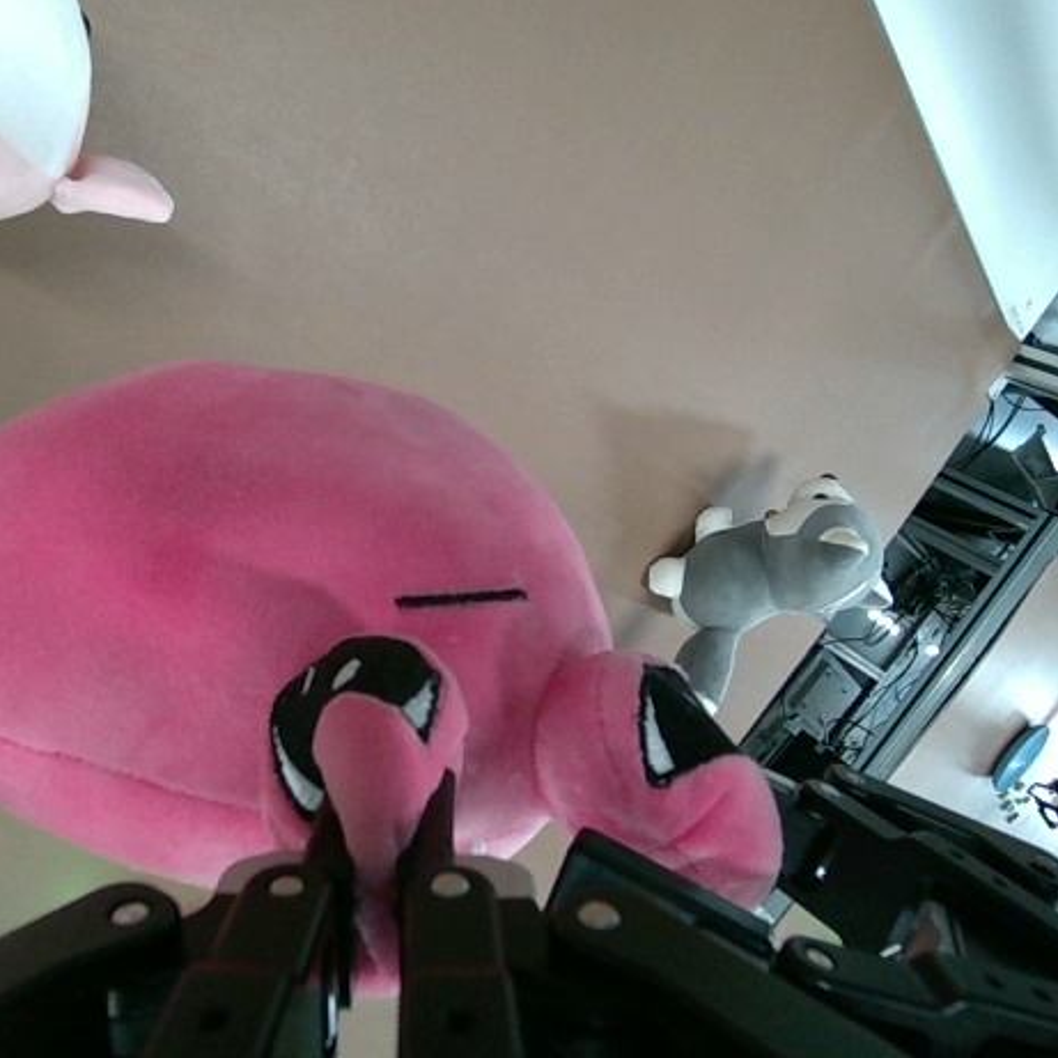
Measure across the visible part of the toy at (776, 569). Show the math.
Actual size ~ 19.2 cm
Edge pixels: (684, 624), (866, 516)
Apparent size = sqrt((866 - 684)**2 + (624 - 516)**2) = 212 px
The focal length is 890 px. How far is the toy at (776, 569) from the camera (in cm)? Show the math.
Depth = focal length * actual size / apparent size = 890 * 19.2 / 212 = 80.6 cm
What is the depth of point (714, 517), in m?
0.865
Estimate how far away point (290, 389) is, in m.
0.213
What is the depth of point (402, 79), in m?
0.502
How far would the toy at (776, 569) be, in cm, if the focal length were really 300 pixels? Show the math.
Depth = focal length * actual size / apparent size = 300 * 19.2 / 212 = 27.2 cm
